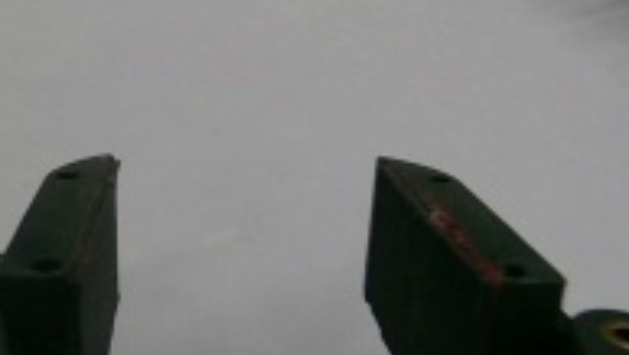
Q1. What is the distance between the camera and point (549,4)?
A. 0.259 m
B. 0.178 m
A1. A.

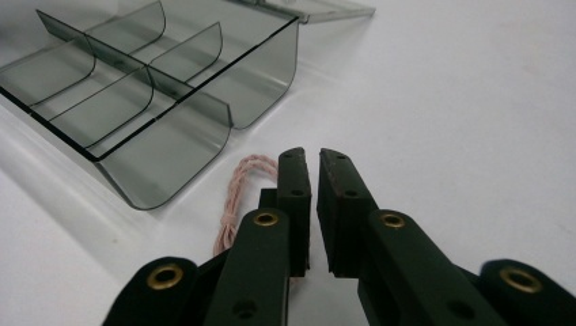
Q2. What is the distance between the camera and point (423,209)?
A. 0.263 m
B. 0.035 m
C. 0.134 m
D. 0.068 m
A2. C.

